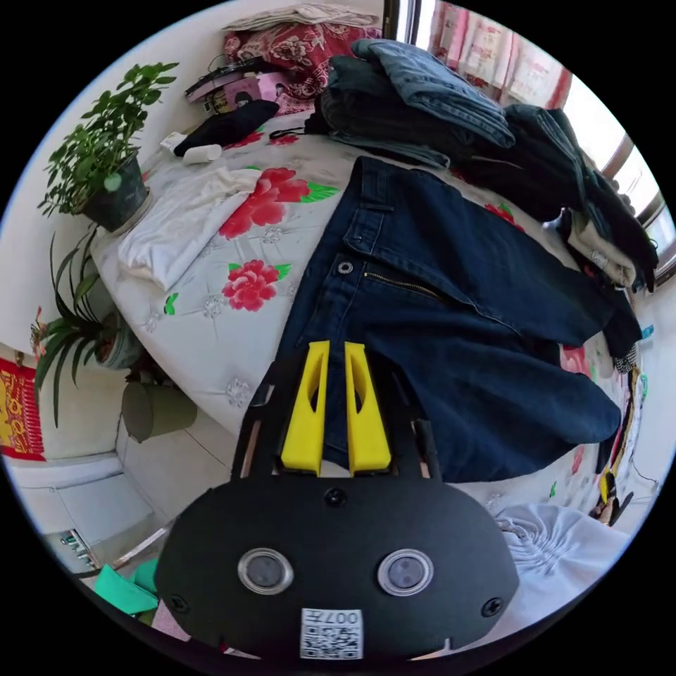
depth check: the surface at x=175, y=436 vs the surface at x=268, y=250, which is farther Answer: the surface at x=175, y=436
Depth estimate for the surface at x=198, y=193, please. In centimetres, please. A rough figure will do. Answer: 33 centimeters
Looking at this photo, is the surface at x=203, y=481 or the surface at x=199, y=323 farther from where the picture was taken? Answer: the surface at x=203, y=481
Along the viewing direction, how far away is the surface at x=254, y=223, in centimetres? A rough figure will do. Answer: 33 centimeters
